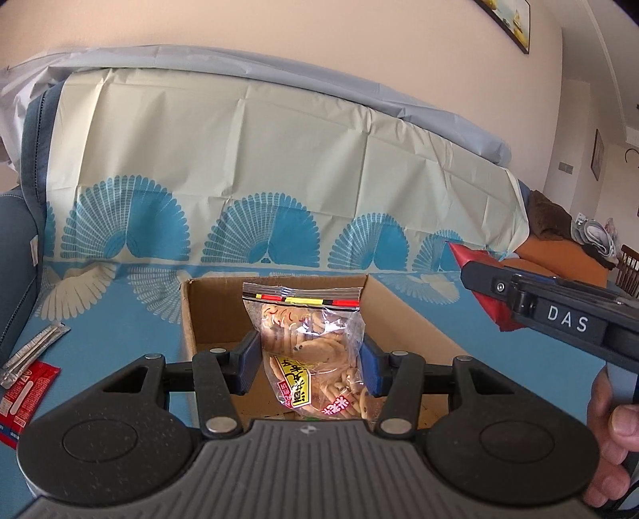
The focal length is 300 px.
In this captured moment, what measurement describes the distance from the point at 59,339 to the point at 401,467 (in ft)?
1.547

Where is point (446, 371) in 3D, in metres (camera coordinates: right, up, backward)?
(0.046, -0.035, -0.088)

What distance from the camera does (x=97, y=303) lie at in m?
0.400

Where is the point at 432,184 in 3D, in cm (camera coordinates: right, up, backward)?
(36.9, 25.0, -82.1)

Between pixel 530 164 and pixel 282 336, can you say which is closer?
pixel 282 336

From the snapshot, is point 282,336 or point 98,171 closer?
point 282,336

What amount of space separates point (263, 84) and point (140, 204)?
1.173 feet

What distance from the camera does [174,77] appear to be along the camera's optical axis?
461 millimetres

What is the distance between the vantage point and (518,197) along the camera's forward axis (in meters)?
1.083

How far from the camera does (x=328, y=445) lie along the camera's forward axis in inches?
2.19

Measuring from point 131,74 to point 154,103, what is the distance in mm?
95

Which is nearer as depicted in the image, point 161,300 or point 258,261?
point 161,300

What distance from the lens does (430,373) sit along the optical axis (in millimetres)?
88

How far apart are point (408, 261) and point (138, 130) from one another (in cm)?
77.0

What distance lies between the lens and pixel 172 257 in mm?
524

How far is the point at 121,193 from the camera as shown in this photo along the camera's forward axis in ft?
1.476

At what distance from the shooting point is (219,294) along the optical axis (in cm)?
35.6

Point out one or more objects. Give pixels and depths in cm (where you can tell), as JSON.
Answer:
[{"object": "open cardboard box", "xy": [403, 307], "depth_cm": 38.7}, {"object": "silver stick sachet", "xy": [34, 347]}, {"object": "red packet", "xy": [24, 395]}, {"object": "orange cushion", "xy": [559, 267], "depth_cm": 93.1}]
